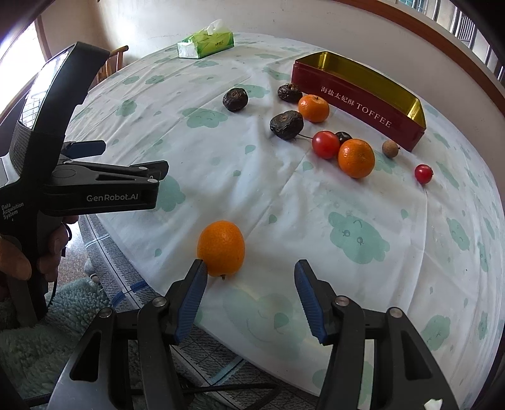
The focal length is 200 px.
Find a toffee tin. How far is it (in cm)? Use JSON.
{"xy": [359, 97], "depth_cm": 21.3}
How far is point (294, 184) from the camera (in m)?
0.184
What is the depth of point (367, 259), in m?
0.150
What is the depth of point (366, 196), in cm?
18.0
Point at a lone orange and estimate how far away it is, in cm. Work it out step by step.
Pixel: (221, 247)
Opposite edges: (206, 226), (237, 271)
Size in pixels = sqrt((237 - 206)**2 + (271 - 226)**2) = 55 px
True size ~ 3.8 cm
Depth = focal length * true size / size in pixels = 200 * 3.8 / 55 = 13.8 cm
